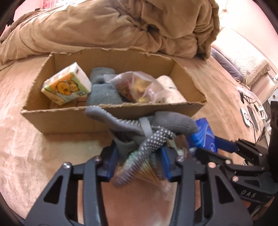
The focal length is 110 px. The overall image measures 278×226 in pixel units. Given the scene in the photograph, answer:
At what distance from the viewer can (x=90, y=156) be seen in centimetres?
12.2

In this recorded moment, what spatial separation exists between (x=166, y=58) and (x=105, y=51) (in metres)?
0.121

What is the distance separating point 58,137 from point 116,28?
0.314m

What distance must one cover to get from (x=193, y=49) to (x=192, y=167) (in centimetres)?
54.4

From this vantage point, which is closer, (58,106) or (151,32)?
(58,106)

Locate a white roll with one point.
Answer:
(171,90)

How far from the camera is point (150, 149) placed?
0.096 metres

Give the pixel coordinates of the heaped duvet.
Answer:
(113, 26)

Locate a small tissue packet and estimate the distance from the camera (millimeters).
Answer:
(67, 87), 110 millimeters

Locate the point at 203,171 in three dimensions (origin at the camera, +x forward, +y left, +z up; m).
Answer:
(0.064, -0.052, -0.047)

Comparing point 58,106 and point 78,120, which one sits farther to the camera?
point 58,106

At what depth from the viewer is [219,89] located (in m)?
0.355

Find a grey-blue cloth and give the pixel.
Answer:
(102, 90)

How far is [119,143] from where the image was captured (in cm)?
10.0

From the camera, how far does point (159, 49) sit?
0.362 metres

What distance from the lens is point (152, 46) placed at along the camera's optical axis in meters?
0.323

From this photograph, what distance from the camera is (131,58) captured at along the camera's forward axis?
180 mm

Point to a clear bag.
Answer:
(139, 87)

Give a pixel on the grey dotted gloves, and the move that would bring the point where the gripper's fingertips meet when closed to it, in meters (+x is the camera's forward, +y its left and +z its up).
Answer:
[151,128], offset (-0.030, -0.013, 0.019)

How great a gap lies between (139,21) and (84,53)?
0.887ft

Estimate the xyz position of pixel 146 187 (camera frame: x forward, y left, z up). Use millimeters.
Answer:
(120, -12, -102)

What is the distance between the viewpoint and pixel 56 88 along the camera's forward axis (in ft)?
0.344

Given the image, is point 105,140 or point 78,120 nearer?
point 78,120
